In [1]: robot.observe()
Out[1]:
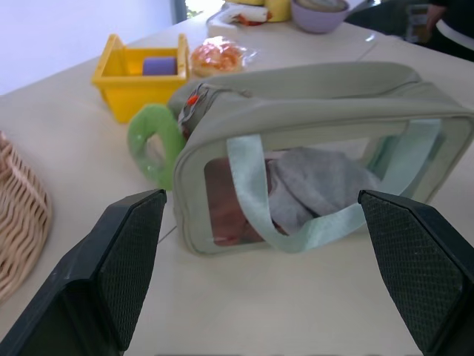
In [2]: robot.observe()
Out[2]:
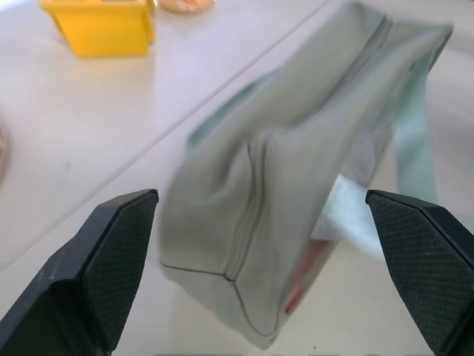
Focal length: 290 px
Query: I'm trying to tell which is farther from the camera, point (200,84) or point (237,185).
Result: point (200,84)
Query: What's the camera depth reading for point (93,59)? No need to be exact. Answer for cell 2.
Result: 39 cm
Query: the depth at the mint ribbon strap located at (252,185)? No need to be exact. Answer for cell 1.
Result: 21 cm
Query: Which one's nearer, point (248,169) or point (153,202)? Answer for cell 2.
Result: point (153,202)
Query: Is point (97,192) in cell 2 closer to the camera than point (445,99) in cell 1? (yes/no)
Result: no
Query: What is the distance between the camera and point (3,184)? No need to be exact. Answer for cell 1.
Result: 26 cm
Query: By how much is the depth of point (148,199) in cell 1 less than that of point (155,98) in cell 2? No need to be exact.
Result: 26 cm
